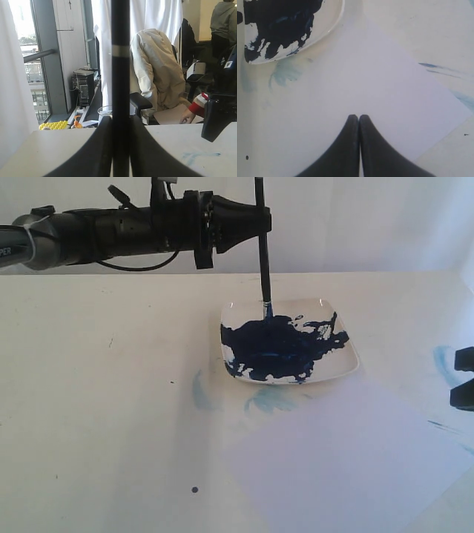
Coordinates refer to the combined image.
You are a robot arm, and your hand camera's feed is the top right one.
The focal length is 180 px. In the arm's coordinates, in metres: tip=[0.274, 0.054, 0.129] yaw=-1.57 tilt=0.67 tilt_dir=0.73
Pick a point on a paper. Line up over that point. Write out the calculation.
Paper: pixel (385, 70)
Spot straight below the gripper: (398, 119)
Gap right in the picture ~ -0.016 m
Gap up in the picture ~ 0.061 m
Picture right, in the arm's axes = (cos(yaw), sin(yaw)) = (cos(-1.57), sin(-1.57)) = (0.001, -1.000)
Picture up, in the arm's axes = (-sin(yaw), cos(yaw)) = (1.000, 0.001)
Move = gap right * picture right + gap up * picture up = -0.016 * (0.001, -1.000) + 0.061 * (1.000, 0.001) = (0.061, 0.016) m
New position = tip + move = (0.274, 0.054) + (0.061, 0.016) = (0.335, 0.070) m
Length of the move = sqrt(0.061**2 + 0.016**2) = 0.063 m
Already lined up (within 0.02 m)? 0.063 >= 0.02, so no
